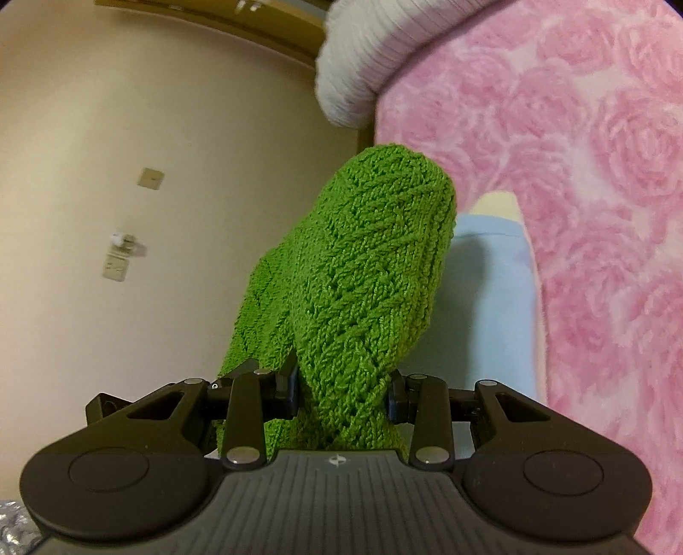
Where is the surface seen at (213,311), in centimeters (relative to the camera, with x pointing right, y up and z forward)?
(-45.8, -7.5, 109.0)

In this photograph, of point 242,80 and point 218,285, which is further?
point 242,80

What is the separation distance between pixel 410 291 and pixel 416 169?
6.4 cm

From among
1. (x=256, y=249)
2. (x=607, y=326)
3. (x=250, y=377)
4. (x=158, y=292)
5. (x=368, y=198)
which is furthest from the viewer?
(x=256, y=249)

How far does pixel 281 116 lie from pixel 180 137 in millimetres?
552

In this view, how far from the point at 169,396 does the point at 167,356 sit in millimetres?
1053

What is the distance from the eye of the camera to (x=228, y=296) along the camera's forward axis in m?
1.133

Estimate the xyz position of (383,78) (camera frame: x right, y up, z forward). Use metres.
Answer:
(0.089, 0.427, 0.534)

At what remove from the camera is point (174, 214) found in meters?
1.085

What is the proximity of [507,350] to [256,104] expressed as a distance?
1.667 metres

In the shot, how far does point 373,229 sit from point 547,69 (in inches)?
14.65

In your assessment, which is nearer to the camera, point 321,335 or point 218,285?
point 321,335

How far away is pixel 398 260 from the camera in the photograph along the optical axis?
0.127 meters

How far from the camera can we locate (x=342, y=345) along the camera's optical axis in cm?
11.4

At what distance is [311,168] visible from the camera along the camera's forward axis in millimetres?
1476

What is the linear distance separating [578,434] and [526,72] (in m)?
0.435

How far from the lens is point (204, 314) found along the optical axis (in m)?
1.070

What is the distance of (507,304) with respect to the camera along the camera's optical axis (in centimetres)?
19.2

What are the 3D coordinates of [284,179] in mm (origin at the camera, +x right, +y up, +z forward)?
(-253, 504, 1376)

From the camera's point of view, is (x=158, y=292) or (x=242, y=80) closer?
(x=158, y=292)

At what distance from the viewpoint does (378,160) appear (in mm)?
151

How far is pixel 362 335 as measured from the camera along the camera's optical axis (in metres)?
0.115

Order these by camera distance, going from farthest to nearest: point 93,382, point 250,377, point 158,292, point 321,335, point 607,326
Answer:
point 158,292
point 93,382
point 607,326
point 321,335
point 250,377
